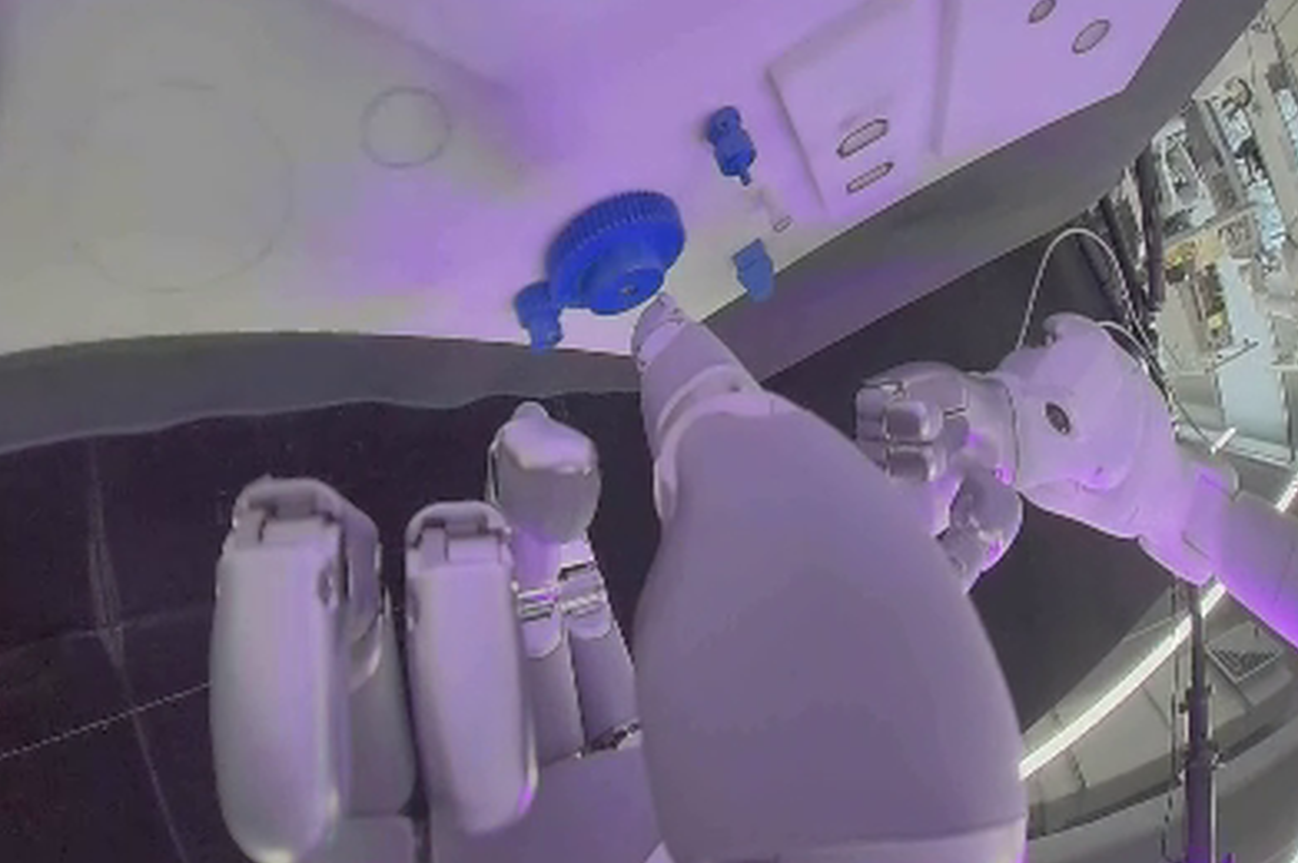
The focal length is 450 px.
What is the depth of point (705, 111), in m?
0.127
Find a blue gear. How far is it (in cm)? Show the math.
Position in the image: (612, 257)
Opposite edges: (550, 288), (681, 222)
Apparent size = √((681 - 550)² + (288 - 222)²) = 147 px
Physical size ≈ 5.7 cm
Distance from the camera = focal length · physical size / apparent size = 450 · 5.7 / 147 = 17.4 cm
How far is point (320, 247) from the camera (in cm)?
10.4
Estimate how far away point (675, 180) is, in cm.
15.9
